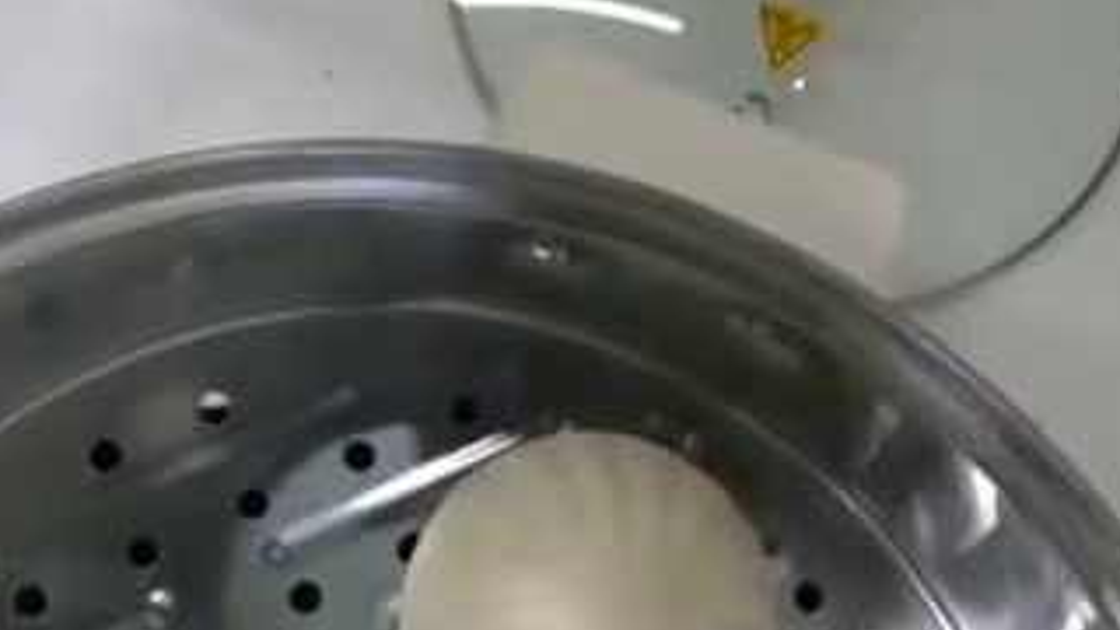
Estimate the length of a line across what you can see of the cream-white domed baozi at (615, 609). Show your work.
Real size ≈ 7.0 cm
Opposite edges: (400, 609), (771, 609)
Size in pixels = 771 - 400 = 371 px
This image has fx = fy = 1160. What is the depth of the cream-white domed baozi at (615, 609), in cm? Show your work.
Distance from the camera = focal length × real size / size in pixels = 1160 × 7.0 / 371 = 21.9 cm
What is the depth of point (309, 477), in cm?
24.6
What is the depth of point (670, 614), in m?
0.209
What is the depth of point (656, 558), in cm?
21.1
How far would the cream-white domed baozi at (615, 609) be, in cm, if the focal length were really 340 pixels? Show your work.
Distance from the camera = focal length × real size / size in pixels = 340 × 7.0 / 371 = 6.4 cm
